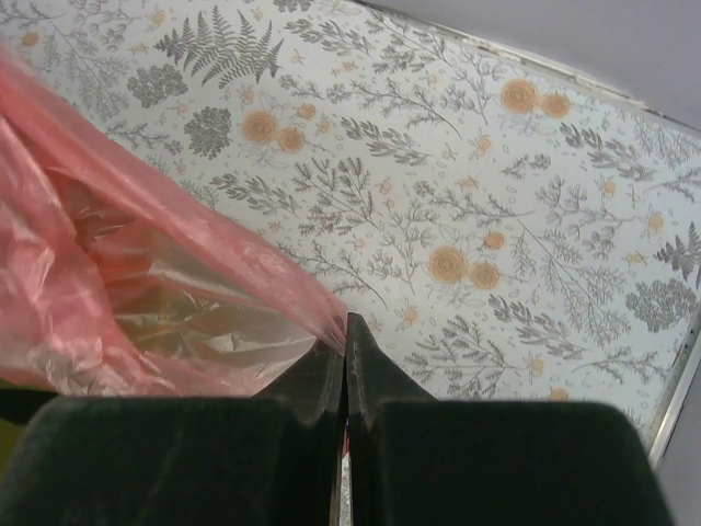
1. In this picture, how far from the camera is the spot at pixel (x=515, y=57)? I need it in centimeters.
47.5 cm
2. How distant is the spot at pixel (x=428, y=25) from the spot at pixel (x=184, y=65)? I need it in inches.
11.4 in
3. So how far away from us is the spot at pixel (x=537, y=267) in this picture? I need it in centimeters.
44.9 cm
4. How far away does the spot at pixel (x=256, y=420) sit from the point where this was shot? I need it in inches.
1.3 in
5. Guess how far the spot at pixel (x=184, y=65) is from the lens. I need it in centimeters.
50.8 cm
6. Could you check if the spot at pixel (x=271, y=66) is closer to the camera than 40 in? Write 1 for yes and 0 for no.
1
